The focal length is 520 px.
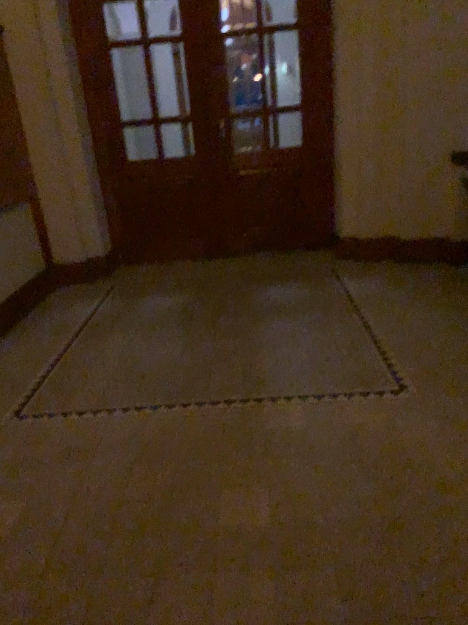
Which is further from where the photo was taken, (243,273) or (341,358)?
(243,273)

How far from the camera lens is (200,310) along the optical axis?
410 cm

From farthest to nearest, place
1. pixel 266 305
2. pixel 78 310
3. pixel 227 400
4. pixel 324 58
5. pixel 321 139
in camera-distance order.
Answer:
1. pixel 321 139
2. pixel 324 58
3. pixel 78 310
4. pixel 266 305
5. pixel 227 400

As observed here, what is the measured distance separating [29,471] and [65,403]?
0.59m

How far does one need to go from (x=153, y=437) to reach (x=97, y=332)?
1.55 m

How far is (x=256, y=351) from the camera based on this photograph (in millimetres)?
3299

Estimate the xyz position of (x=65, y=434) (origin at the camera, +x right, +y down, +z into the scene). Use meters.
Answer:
(-0.84, 0.65, 2.59)

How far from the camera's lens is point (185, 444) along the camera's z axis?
2434 mm

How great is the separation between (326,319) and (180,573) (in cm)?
227

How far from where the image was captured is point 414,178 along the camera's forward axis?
4523 millimetres

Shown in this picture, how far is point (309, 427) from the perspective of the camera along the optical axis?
2.48m

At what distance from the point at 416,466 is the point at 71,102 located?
424cm

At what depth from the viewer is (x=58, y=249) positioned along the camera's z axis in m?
4.88

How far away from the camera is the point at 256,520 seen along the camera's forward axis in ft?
6.35

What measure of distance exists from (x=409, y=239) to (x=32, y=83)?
11.9 ft

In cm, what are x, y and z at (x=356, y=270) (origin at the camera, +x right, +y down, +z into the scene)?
(112, -31, 468)

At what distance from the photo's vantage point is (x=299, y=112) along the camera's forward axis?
4.97m

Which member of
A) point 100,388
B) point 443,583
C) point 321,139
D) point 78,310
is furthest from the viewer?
point 321,139

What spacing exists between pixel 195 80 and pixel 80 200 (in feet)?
5.16

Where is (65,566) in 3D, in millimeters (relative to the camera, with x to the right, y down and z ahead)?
(-585, 911, 1806)

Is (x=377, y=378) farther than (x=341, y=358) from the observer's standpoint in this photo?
No

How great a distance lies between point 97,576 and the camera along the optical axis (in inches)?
69.1
